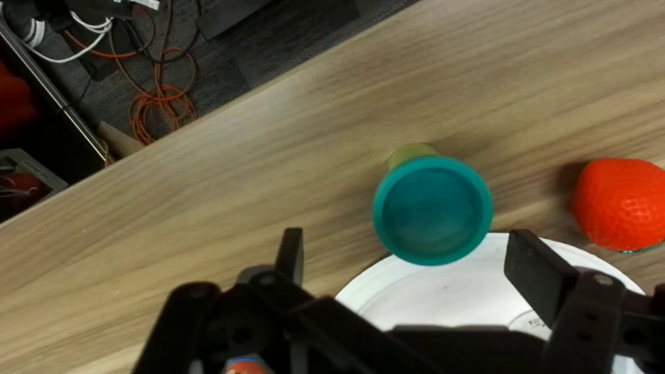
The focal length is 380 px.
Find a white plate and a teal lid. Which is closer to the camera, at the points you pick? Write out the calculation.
White plate: at (458, 294), depth ≈ 23.9 cm
Teal lid: at (433, 199), depth ≈ 16.8 cm
Depths: 16.8 < 23.9
Closer: teal lid
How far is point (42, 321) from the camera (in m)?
0.28
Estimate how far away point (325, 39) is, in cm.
119.8
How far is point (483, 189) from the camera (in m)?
0.16
